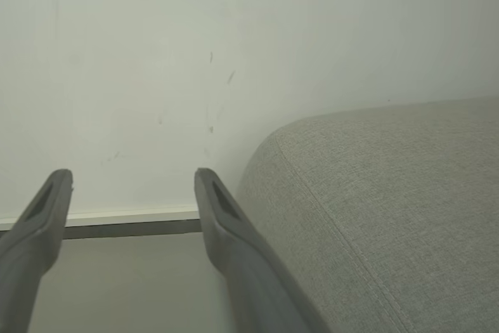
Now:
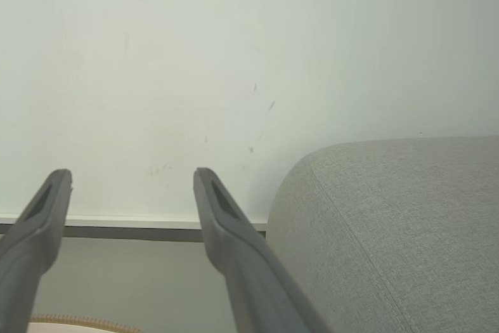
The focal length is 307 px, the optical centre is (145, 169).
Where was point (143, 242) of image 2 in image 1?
[100, 241]
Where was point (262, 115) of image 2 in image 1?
[220, 89]
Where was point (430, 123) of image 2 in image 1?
[401, 89]
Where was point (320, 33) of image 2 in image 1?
out of view
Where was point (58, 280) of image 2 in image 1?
hidden
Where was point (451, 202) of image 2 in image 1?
[454, 183]
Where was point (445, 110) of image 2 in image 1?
[417, 74]
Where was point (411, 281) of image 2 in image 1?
[423, 295]
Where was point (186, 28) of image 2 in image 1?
out of view
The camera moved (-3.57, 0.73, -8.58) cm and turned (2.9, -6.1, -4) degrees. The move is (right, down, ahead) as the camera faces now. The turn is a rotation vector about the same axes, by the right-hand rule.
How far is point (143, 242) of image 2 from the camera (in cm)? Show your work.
Same point in image 1: (100, 241)
Lens distortion: small
Without the rotation = (100, 241) rotated by (-2.9, 6.1, 4) degrees = (127, 255)
Shift in x = 127 − 143 = -16 px
Pixels from centre = 127 − 145 = -18 px
Depth = (focal length × move right − pixels from centre × move ahead) / shift = (307 × (-3.57) − (-18) × (-8.58)) / (-16) = (-1095.99 − 154.44) / (-16) = -1250.43 / (-16) = 78.2 cm
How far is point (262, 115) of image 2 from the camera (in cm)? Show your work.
Same point in image 1: (220, 89)
Lens distortion: small
Without the rotation = (220, 89) rotated by (-2.9, 6.1, 4) degrees = (260, 110)
Shift in y = 110 − 115 = -5 px, too small to triangulate
Depth by eye ≈ 57.6 cm
